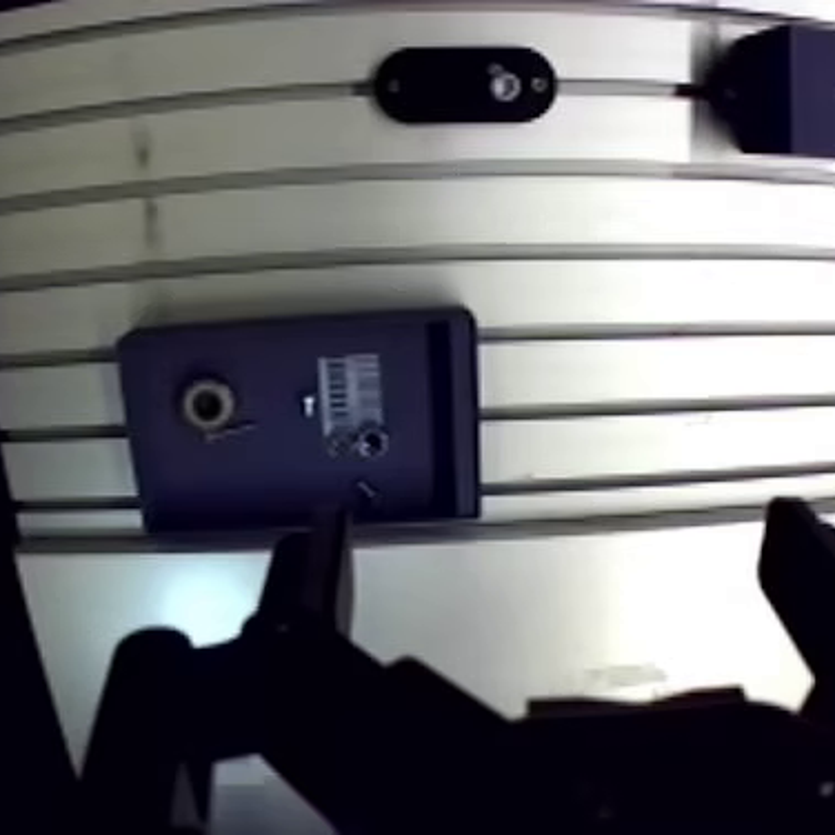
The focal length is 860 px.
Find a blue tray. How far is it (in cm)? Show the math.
Pixel: (465, 423)
Edges: (124, 430), (479, 411)
Apparent size = √((479 - 124)² + (430 - 411)²) = 356 px
Actual size ≈ 21.2 cm
Depth = focal length · actual size / apparent size = 860 · 21.2 / 356 = 51.2 cm
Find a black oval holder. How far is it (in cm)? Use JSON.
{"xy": [429, 83], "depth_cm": 45.4}
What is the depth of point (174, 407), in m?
0.509
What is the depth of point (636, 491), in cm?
55.0
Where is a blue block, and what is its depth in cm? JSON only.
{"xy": [793, 125], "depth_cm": 40.9}
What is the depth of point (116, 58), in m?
0.451
